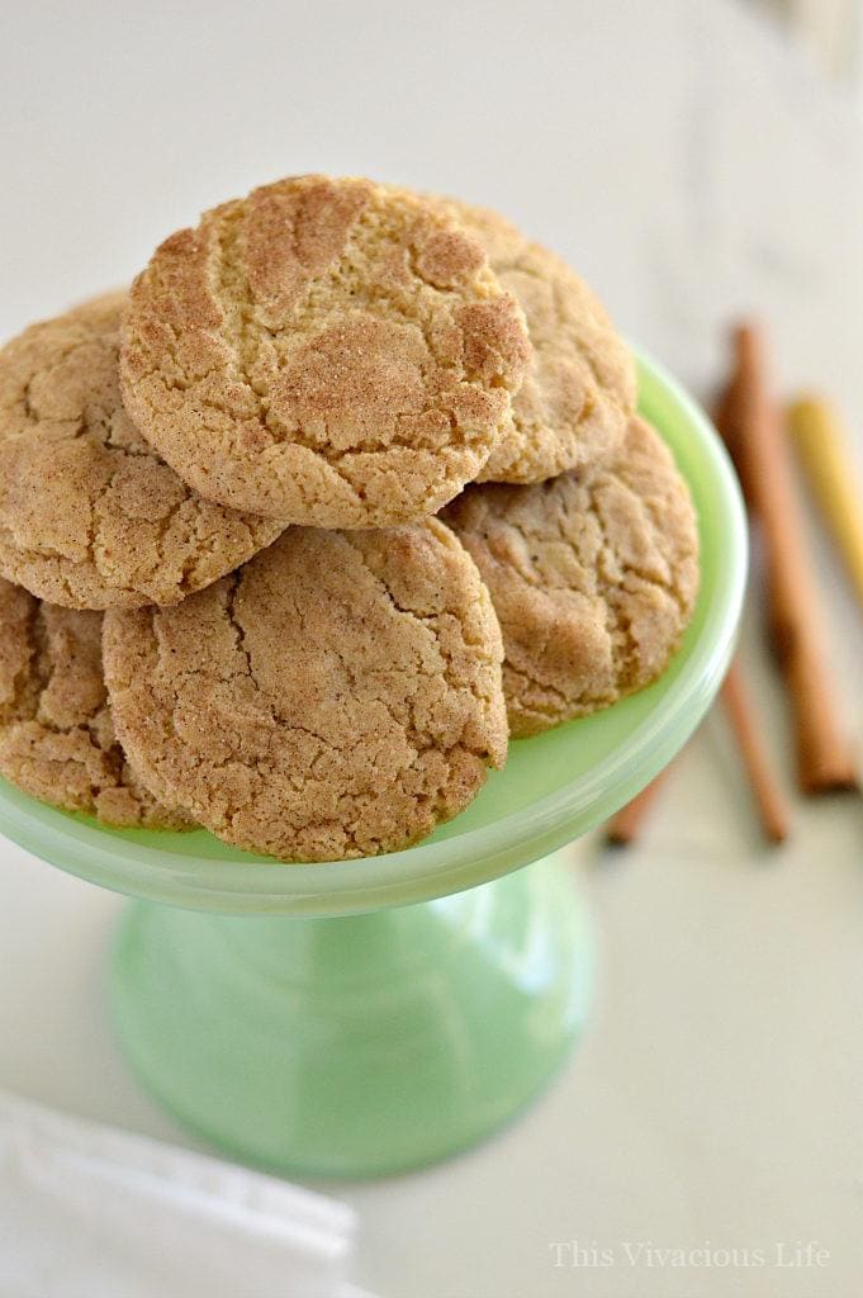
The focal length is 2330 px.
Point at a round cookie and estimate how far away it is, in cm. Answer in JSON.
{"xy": [323, 355], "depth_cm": 39.0}
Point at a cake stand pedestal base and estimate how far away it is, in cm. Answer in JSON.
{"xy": [357, 1022], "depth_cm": 49.5}
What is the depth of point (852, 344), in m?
0.620
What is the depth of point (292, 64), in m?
0.672
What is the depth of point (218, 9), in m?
0.683
